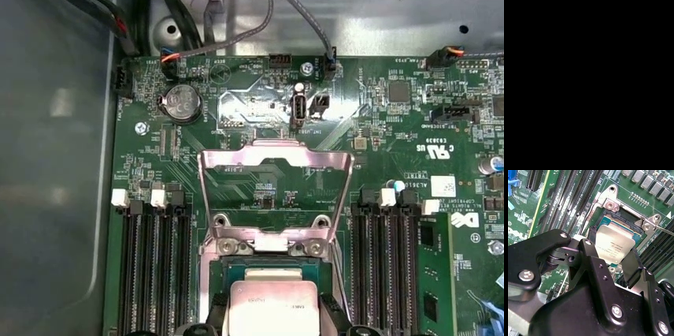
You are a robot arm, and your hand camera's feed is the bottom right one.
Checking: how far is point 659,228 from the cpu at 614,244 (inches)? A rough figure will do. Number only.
2

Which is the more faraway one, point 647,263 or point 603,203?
point 647,263

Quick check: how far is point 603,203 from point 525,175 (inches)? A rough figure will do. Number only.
3

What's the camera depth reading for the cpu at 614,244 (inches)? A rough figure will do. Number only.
6

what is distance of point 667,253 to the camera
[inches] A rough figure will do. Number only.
6

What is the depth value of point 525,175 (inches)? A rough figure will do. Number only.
5

